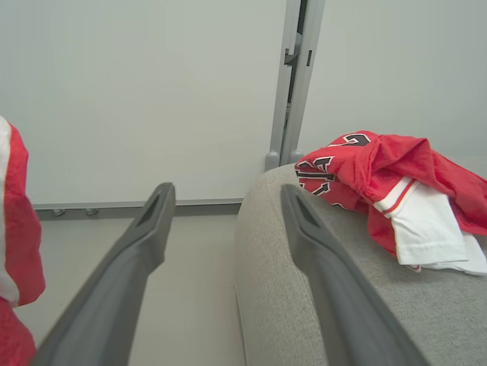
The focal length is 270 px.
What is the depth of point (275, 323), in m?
0.284
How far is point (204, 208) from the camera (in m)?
0.895
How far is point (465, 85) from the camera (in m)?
0.692
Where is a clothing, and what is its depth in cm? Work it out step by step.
Location: (378, 174)
Edges: (376, 241), (442, 156)
Size in pixels = √((442 − 376)² + (241 − 156)²) = 108 px
Physical size ≈ 11.0 cm
Depth = focal length × physical size / size in pixels = 270 × 11.0 / 108 = 27.5 cm
